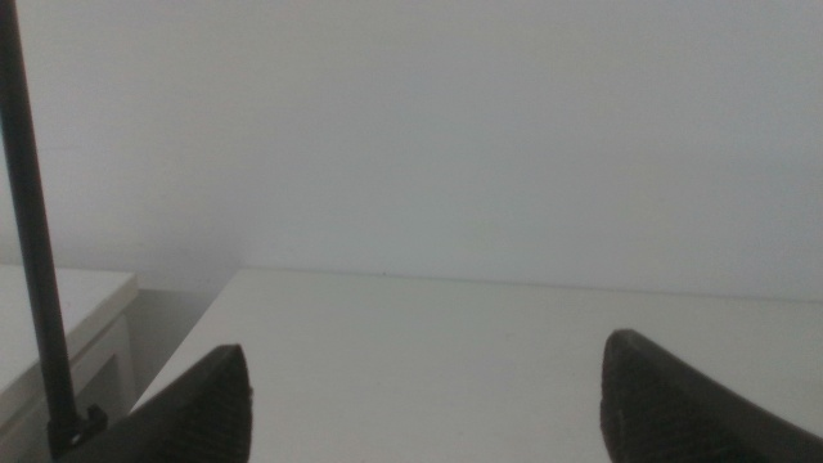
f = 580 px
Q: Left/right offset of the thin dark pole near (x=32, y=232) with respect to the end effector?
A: 25.6 centimeters to the left
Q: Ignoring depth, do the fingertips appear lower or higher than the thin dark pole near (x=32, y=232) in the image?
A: Lower
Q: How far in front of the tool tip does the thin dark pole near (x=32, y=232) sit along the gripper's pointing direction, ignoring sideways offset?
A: Approx. 26.5 centimeters
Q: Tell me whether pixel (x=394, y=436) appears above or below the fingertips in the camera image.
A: Below
